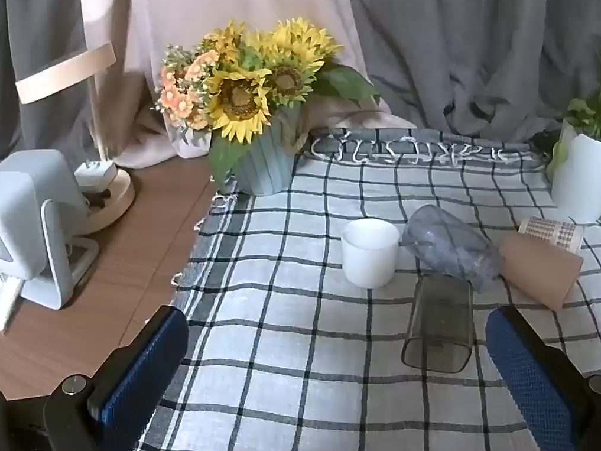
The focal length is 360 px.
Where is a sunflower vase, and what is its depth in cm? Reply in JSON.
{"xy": [260, 159], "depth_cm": 54.2}
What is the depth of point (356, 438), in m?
0.28
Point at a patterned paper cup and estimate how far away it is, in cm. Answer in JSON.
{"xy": [551, 230], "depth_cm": 42.7}
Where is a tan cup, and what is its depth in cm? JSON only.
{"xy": [542, 269], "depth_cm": 37.6}
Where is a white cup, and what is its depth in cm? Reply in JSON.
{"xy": [370, 250], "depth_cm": 39.0}
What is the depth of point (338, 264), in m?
0.47
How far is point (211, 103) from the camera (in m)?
0.41
